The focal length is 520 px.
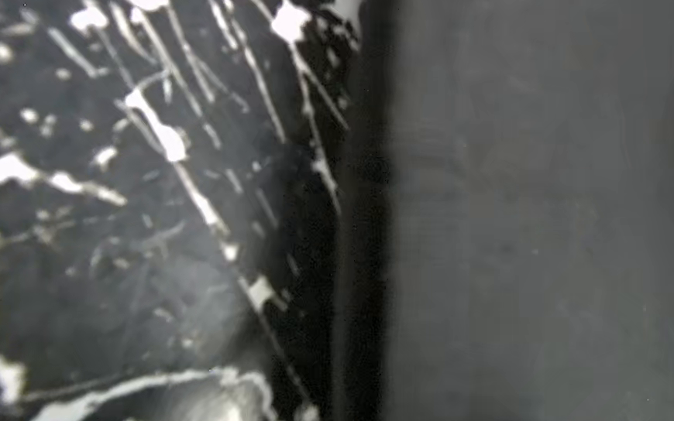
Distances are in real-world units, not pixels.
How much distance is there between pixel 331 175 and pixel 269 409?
0.039m

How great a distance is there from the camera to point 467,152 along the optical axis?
98 millimetres

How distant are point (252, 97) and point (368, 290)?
37 mm

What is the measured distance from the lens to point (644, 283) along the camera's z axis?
11.1cm

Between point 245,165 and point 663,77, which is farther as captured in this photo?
point 663,77

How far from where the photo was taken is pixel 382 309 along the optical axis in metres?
0.096

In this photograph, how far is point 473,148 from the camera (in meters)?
0.098

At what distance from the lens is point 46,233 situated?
0.262ft

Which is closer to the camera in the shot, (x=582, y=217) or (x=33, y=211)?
(x=33, y=211)

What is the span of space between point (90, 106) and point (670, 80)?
123 millimetres

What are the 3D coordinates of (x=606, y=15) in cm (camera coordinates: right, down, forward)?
(6.1, -4.2, 10.8)

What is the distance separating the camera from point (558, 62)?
0.101m

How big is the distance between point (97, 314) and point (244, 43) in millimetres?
44

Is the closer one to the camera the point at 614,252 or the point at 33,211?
the point at 33,211

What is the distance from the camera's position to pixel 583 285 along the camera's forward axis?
105 mm

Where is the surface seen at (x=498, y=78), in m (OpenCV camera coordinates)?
(0.032, -0.024, 0.097)

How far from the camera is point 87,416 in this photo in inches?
3.21

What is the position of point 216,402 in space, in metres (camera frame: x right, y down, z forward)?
(-0.018, 0.028, 0.089)

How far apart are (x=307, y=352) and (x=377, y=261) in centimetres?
1.9

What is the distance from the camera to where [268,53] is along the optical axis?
0.092m
